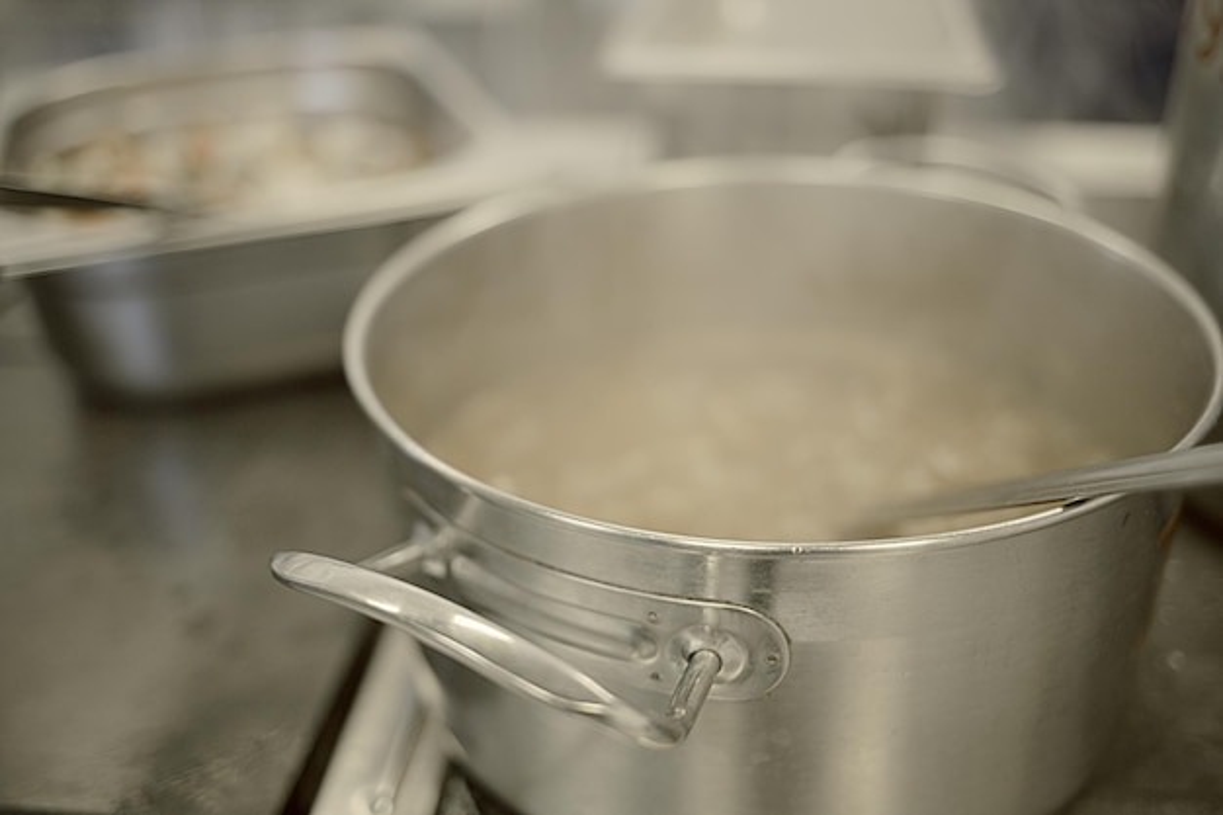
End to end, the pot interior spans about 13 inches.
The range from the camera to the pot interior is 29 inches.
